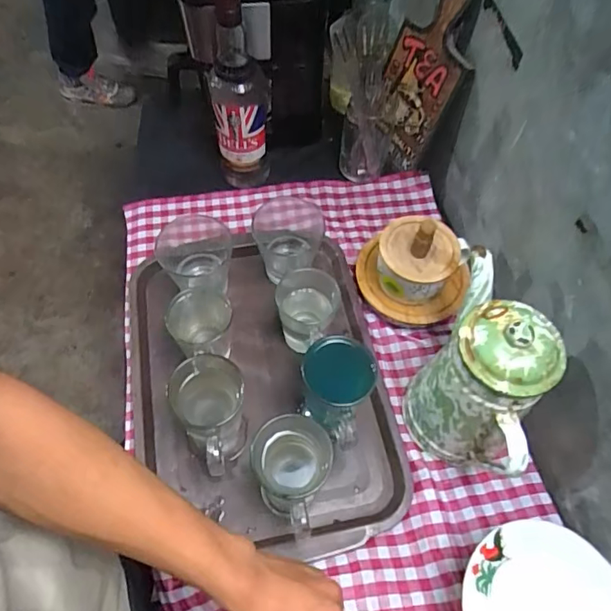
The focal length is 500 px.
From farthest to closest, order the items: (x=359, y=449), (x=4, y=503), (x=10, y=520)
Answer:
(x=359, y=449)
(x=10, y=520)
(x=4, y=503)

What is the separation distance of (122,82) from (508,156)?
1.541 meters

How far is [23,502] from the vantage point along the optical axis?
302 mm

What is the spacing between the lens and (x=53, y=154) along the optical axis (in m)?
1.648

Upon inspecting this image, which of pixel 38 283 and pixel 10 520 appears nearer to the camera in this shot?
pixel 10 520

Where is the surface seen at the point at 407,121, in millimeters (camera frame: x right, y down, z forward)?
(157, -282, 762)

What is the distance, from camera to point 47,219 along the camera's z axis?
1503 mm

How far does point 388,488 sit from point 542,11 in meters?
0.547

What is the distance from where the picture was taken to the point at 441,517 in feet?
1.786

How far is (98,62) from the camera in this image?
5.462ft

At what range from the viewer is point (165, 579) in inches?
20.47

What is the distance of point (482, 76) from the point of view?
0.660 meters

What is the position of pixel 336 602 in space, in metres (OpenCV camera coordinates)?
(0.025, 0.239, 0.399)

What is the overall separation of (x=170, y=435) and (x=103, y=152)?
4.333 ft

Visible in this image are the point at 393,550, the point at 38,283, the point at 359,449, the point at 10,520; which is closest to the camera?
the point at 10,520

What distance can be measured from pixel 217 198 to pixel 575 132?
48.3 centimetres

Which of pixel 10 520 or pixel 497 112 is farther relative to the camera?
pixel 497 112

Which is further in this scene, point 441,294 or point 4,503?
point 441,294

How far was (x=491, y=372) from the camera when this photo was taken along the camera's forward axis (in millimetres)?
446

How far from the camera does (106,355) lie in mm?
1364

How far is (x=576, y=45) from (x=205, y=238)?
49.4cm

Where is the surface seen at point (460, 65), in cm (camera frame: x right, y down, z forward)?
(21.2, -32.9, 67.8)

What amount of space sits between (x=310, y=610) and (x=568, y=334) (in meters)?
0.367
